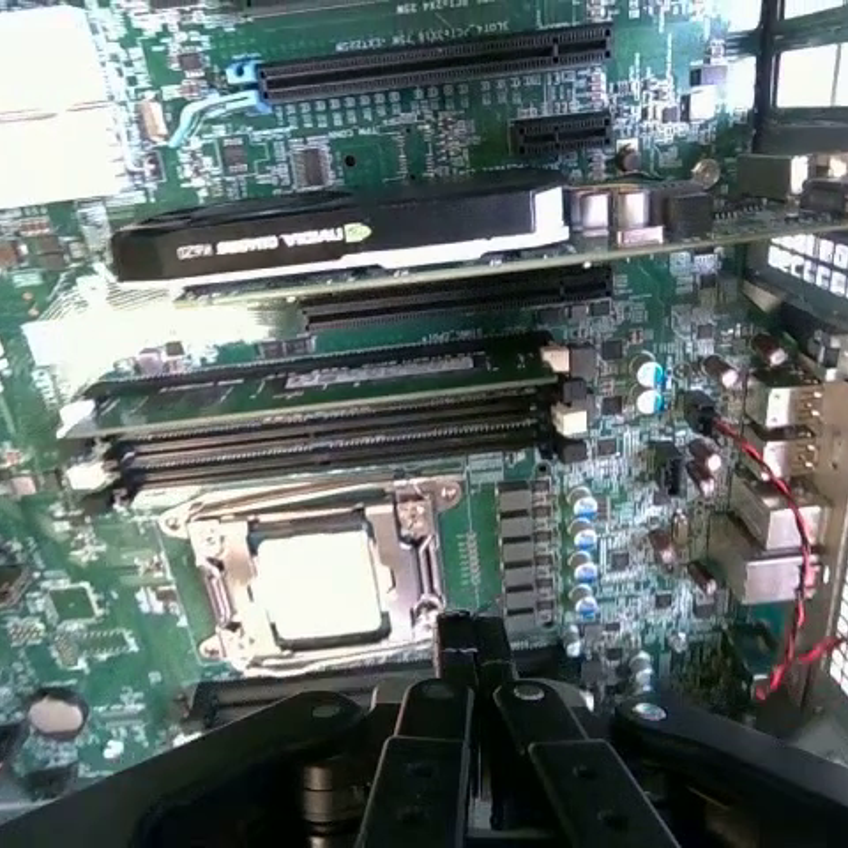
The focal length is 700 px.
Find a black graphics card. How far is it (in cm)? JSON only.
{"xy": [446, 221], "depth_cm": 13.1}
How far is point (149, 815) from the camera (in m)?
0.075
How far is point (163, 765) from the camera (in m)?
0.085
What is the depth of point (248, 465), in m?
0.226
